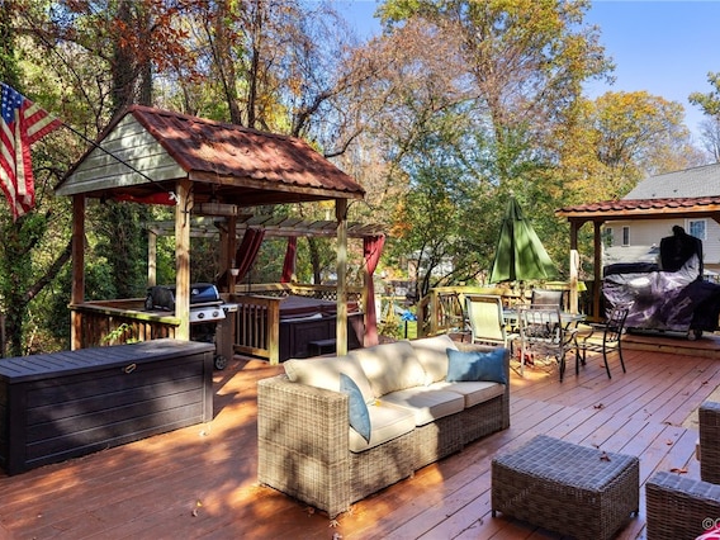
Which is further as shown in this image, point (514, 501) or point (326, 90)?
point (326, 90)

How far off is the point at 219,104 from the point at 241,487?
11.7 metres

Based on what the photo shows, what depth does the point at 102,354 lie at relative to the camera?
169 inches

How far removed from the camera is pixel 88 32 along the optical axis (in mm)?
10158

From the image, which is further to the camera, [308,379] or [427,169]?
[427,169]

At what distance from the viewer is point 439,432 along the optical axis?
11.8 feet

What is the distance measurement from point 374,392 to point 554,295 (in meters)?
4.49

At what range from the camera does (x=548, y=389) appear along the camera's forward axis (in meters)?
5.72

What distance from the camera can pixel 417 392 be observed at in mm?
3929

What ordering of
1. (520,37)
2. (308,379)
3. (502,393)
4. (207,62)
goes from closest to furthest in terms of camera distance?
(308,379), (502,393), (207,62), (520,37)

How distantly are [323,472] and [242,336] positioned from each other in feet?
17.3

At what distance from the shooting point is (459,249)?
13.1m

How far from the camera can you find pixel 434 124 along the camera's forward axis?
13.4 meters

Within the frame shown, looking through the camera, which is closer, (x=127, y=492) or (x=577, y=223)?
(x=127, y=492)

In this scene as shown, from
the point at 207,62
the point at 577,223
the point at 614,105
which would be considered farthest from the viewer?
the point at 614,105

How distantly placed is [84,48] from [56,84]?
0.90 m

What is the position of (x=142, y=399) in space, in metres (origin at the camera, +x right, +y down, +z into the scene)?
(-1.72, 1.03, 4.17)

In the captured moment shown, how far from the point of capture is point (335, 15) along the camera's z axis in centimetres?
1319

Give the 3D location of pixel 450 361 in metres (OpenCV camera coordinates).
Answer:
(0.76, 0.77, 4.34)

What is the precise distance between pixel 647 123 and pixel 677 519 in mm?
29356

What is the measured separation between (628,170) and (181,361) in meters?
28.0

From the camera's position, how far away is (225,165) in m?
5.45

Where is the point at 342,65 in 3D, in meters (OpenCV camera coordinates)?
(-0.43, -5.21, 13.25)
